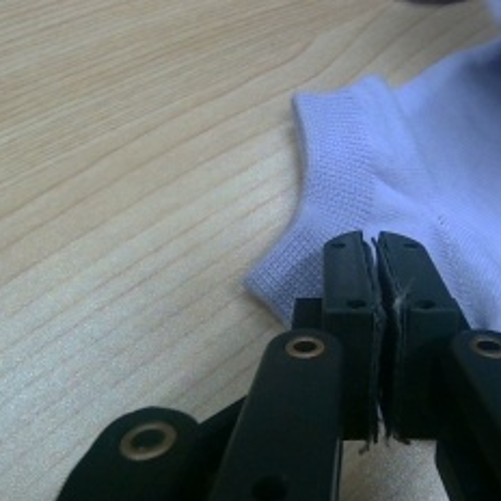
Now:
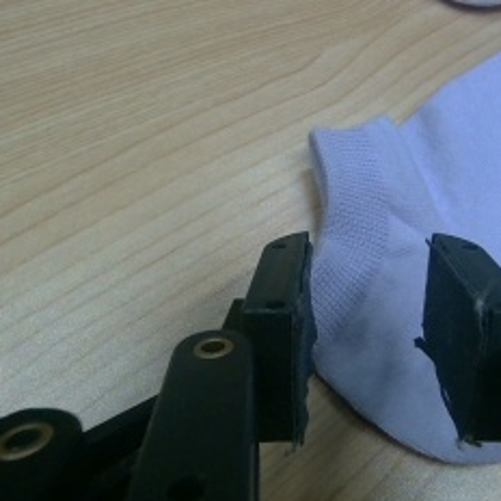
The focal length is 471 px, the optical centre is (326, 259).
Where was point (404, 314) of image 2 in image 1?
hidden
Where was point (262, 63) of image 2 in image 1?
[248, 54]
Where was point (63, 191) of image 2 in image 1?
[29, 211]
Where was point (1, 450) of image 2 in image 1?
on the gripper
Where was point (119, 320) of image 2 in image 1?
[94, 359]
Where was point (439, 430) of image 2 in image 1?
hidden
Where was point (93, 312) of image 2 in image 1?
[65, 350]
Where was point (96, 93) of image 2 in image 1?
[64, 98]
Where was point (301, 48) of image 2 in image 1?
[291, 35]
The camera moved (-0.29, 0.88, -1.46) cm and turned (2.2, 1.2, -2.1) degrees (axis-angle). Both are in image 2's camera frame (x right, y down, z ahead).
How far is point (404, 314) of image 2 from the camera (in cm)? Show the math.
Same point in image 1: hidden, so can't triangulate
Depth by eye ≈ 10.9 cm
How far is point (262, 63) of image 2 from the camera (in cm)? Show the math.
Same point in image 1: (248, 54)
Lens distortion: small
Corrected for the turn = (248, 54) rotated by (-2.2, -1.2, 2.1) degrees = (246, 72)
Disparity in x = 246 − 262 = -16 px
Pixels from centre = 246 − 326 = -80 px
Depth = (focal length × move right − pixels from centre × move ahead) ÷ disparity = (471 × (-0.29) − (-80) × (-1.46)) ÷ (-16) = (-136.59 − 116.8) ÷ (-16) = -253.39 ÷ (-16) = 15.8 cm
